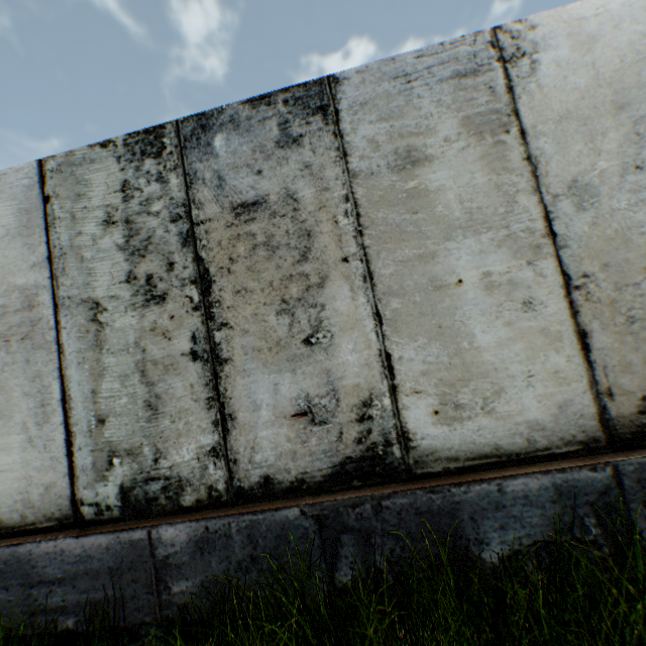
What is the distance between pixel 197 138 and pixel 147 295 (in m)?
1.28

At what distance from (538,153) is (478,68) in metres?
0.76

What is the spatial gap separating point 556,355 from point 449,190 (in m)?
1.30

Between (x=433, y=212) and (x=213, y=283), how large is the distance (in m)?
1.66

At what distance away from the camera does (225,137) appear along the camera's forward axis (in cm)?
250

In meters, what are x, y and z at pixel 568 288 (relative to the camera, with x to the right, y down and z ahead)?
(1.59, -0.23, 2.09)

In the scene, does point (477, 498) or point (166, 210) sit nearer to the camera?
point (477, 498)

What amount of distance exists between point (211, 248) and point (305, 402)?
1.34 metres

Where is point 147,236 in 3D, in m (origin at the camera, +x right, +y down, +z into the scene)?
(-1.37, -0.67, 2.52)

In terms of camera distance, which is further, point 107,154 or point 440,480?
point 107,154

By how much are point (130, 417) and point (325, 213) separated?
6.85 feet

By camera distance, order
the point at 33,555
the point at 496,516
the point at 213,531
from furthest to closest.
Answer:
the point at 33,555, the point at 213,531, the point at 496,516

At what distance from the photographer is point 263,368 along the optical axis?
2309mm

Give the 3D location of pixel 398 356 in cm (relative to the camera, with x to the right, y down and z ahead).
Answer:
(51, 23, 219)

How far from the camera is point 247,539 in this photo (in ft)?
7.16

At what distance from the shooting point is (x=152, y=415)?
7.84 ft

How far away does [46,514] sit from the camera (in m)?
2.43

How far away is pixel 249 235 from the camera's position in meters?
2.41

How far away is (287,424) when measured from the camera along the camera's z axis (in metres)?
2.25

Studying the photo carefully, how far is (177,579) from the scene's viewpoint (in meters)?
2.22

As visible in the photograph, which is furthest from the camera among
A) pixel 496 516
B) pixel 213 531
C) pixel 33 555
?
pixel 33 555

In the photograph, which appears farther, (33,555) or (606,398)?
(33,555)

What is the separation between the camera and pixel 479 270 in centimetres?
217
